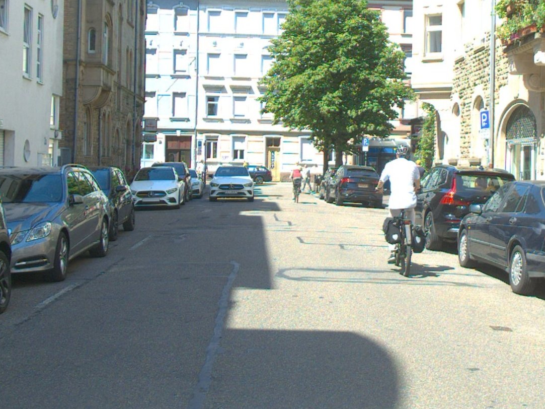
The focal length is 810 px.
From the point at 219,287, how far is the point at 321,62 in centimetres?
3508

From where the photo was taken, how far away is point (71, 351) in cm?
678

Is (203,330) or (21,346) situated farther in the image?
(203,330)

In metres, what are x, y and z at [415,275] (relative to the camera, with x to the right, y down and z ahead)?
(2.07, 0.97, 11.70)

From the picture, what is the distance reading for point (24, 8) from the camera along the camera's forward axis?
25.6m

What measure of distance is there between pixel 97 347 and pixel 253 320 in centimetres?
170

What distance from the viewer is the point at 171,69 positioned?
233 feet

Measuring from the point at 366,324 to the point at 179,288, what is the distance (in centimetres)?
302

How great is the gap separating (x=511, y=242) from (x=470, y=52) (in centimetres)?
1933

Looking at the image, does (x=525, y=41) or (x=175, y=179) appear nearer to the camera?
(x=525, y=41)

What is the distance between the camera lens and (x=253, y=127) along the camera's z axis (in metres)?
71.3

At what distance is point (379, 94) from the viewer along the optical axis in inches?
1634

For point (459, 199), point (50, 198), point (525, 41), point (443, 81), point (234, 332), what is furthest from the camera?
point (443, 81)

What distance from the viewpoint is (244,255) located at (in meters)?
13.5

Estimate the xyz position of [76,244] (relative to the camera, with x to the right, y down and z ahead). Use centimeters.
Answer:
(-275, 53, 1156)

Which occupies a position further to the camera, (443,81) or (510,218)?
(443,81)

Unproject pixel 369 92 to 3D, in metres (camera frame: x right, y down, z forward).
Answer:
(5.08, -5.62, 42.48)

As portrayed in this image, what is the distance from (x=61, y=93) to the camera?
3043 centimetres

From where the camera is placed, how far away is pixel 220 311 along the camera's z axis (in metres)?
8.47

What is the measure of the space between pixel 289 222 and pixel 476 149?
9861 millimetres

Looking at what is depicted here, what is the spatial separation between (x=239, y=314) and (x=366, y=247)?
743 cm

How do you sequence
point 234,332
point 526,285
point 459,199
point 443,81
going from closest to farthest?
point 234,332, point 526,285, point 459,199, point 443,81

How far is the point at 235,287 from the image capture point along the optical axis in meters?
10.1
